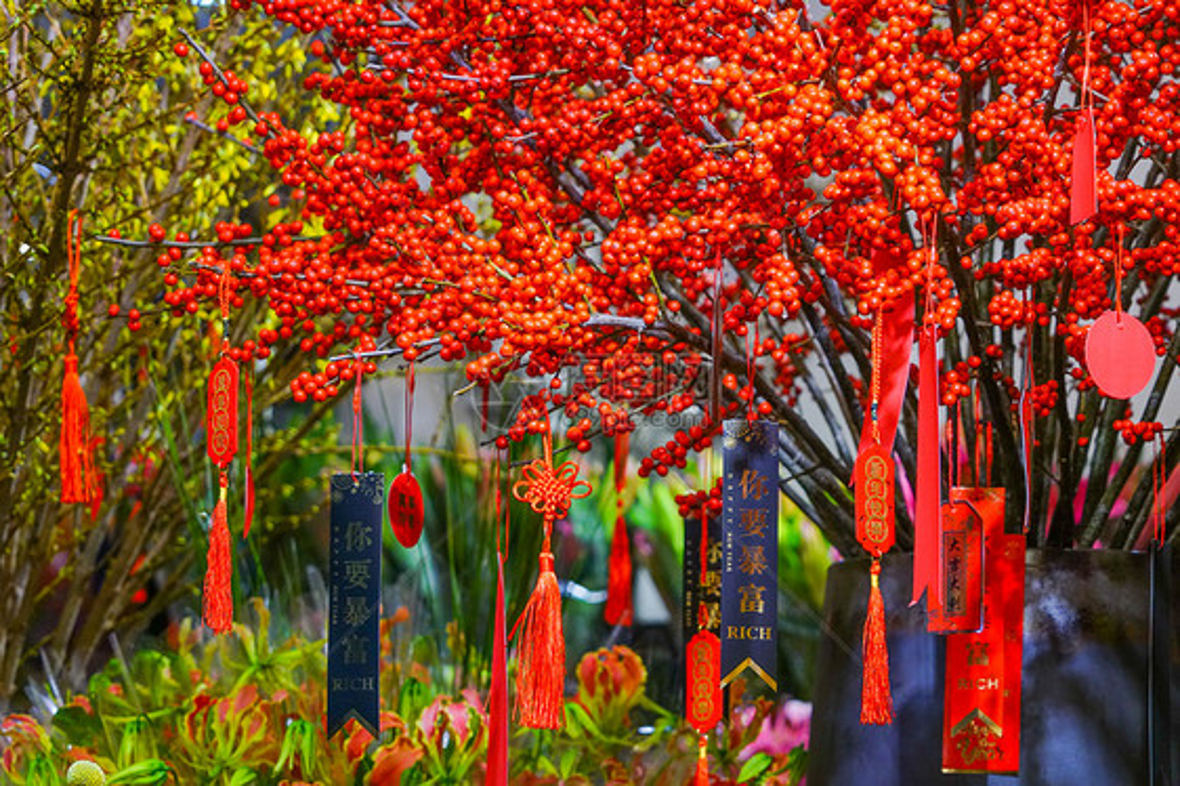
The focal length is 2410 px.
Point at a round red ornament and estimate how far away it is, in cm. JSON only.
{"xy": [1120, 354], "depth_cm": 128.6}
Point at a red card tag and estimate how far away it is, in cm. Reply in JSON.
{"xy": [987, 658], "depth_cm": 137.1}
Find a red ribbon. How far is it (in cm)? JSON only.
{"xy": [926, 473], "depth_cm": 130.6}
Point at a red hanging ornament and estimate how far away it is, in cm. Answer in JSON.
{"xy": [874, 543], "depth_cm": 131.6}
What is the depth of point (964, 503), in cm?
136.2
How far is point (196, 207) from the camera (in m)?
1.798
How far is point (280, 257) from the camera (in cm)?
138.2
